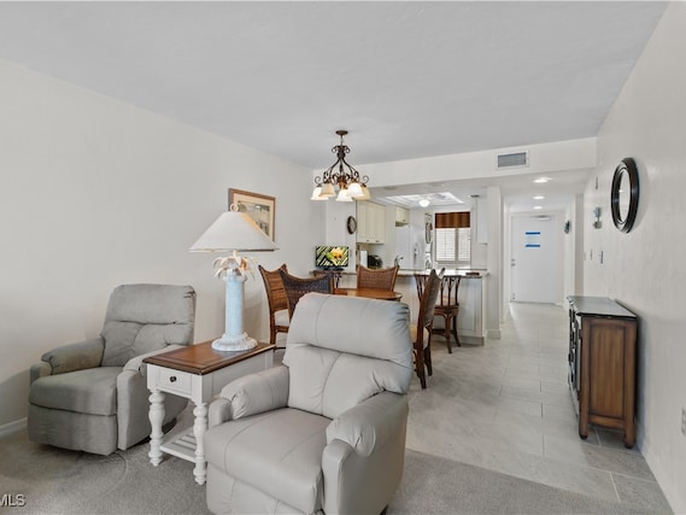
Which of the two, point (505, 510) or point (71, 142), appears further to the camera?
point (71, 142)

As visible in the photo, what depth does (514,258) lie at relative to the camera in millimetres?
9371

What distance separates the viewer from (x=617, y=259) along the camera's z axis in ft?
10.2

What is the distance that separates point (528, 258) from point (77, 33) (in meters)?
9.22

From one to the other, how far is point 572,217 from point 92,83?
25.4 feet

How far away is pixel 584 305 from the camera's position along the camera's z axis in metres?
2.87

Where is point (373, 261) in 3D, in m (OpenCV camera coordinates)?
(0.58, 0.07, 7.68)

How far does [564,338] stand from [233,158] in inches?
198

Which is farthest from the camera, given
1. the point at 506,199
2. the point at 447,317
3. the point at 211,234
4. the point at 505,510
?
the point at 506,199

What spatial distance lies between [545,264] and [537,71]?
725cm

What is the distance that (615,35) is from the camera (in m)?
2.28

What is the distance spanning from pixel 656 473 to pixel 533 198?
18.8ft

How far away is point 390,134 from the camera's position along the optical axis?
13.4ft

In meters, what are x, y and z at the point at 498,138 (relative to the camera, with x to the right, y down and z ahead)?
(1.66, -1.28, 4.24)

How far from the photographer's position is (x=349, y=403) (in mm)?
1857

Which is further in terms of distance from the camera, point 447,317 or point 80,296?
point 447,317

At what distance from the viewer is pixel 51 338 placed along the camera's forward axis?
8.82 ft

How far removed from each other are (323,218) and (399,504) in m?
4.47

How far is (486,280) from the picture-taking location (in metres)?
5.29

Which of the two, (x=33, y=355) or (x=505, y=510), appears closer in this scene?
(x=505, y=510)

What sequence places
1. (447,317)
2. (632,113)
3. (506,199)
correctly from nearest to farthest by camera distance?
(632,113) < (447,317) < (506,199)

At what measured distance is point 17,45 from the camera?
2.27m

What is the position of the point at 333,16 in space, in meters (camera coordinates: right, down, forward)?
(-0.05, -1.26, 2.04)
